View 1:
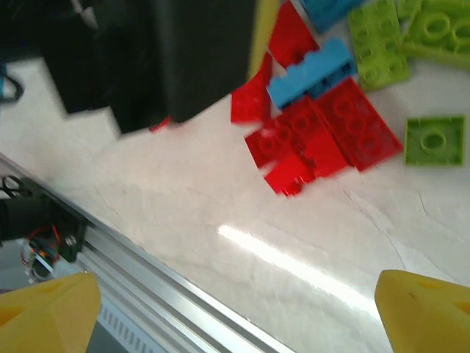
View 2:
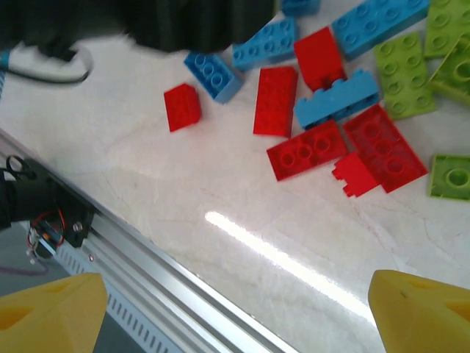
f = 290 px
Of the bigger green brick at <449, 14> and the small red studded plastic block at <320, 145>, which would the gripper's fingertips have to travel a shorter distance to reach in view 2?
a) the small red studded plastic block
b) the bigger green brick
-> a
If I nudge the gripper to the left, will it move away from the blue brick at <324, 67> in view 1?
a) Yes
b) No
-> a
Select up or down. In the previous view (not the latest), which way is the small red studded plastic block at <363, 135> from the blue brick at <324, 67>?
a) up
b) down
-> b
